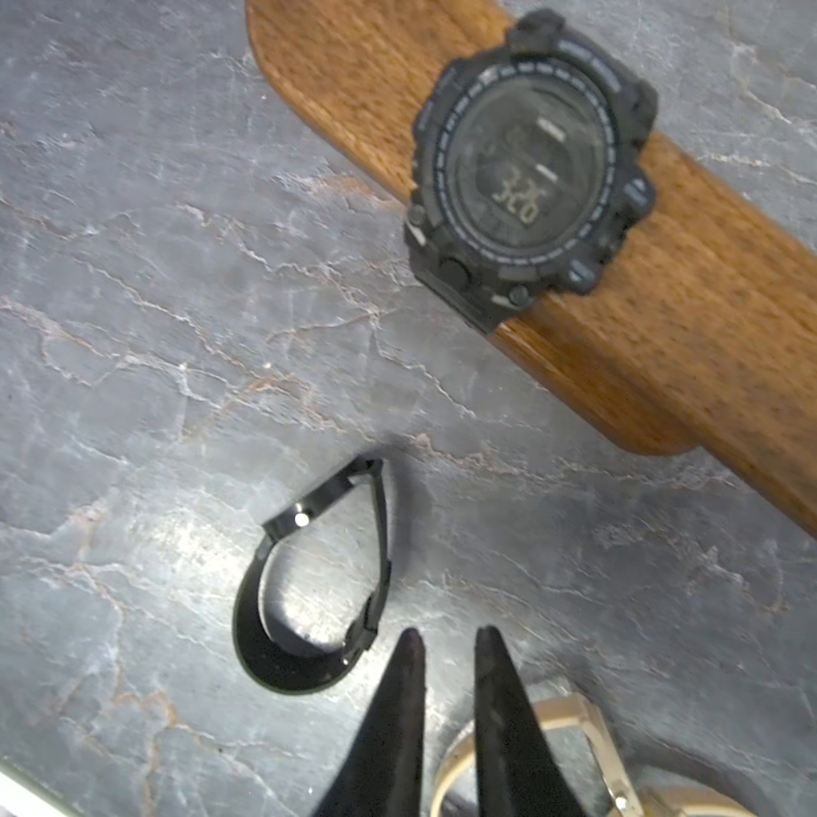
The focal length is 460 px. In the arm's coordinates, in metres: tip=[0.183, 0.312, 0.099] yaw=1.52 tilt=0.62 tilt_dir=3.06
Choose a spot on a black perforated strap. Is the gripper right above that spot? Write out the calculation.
Black perforated strap: at (290, 673)
Spot straight below the gripper: (443, 571)
Offset right in the image ≈ -0.054 m
Offset up in the image ≈ -0.032 m
Image right, in the arm's axes = (cos(yaw), sin(yaw)) = (cos(1.52), sin(1.52)) = (0.051, 0.999)
Image up, in the arm's axes = (-sin(yaw), cos(yaw)) = (-0.999, 0.051)
Move = offset right × image right + offset up × image up = -0.054 × (0.051, 0.999) + (-0.032) × (-0.999, 0.051) = (0.029, -0.056) m
Target = tip + move = (0.183, 0.312) + (0.029, -0.056) = (0.212, 0.256) m
Length of the move = √(0.029² + (-0.056)²) = 0.063 m
Lined up (within 0.02 m)? 0.063 ≥ 0.02, so no
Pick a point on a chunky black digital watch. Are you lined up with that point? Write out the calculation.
Chunky black digital watch: at (531, 197)
Spot straight below the gripper: (443, 571)
Offset right in the image ≈ 0.016 m
Offset up in the image ≈ 0.090 m
Image right, in the arm's axes = (cos(yaw), sin(yaw)) = (cos(1.52), sin(1.52)) = (0.051, 0.999)
Image up, in the arm's axes = (-sin(yaw), cos(yaw)) = (-0.999, 0.051)
Move = offset right × image right + offset up × image up = 0.016 × (0.051, 0.999) + 0.090 × (-0.999, 0.051) = (-0.089, 0.021) m
Target = tip + move = (0.183, 0.312) + (-0.089, 0.021) = (0.094, 0.333) m
Length of the move = √((-0.089)² + 0.021²) = 0.091 m
Lined up (within 0.02 m)? 0.091 ≥ 0.02, so no
